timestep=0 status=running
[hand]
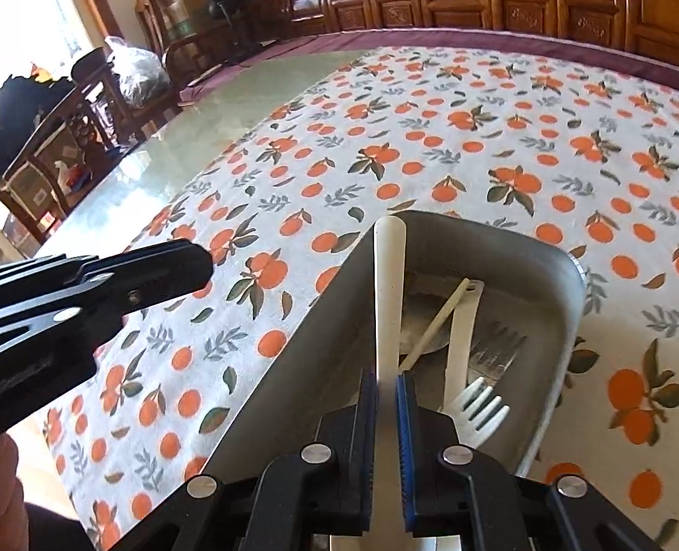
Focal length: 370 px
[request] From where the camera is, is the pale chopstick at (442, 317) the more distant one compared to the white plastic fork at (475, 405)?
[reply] yep
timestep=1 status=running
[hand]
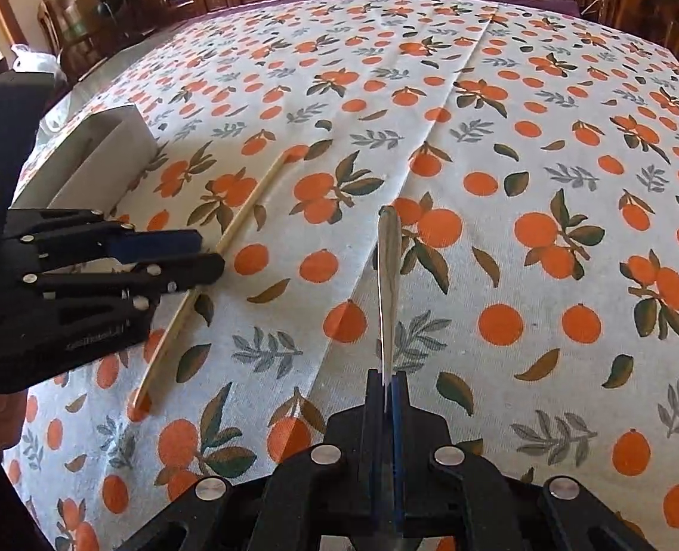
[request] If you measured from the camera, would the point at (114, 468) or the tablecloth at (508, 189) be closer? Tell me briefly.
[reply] the point at (114, 468)
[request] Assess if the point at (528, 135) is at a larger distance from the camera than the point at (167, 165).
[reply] nope
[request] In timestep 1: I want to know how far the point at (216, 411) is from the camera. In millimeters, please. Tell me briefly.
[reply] 161 mm from the camera.
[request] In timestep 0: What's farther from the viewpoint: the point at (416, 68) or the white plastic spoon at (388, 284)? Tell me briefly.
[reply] That's the point at (416, 68).
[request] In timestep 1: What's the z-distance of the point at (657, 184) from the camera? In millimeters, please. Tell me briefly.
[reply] About 181 mm from the camera.
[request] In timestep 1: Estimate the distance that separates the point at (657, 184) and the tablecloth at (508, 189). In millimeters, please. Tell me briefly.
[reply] I get 123 mm.
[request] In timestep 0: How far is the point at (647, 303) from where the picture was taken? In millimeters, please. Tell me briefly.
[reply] 175 mm or so.
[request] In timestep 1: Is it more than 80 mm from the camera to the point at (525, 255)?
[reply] yep
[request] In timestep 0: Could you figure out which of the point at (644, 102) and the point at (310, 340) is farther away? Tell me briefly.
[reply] It's the point at (644, 102).
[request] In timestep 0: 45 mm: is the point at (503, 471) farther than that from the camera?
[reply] yep
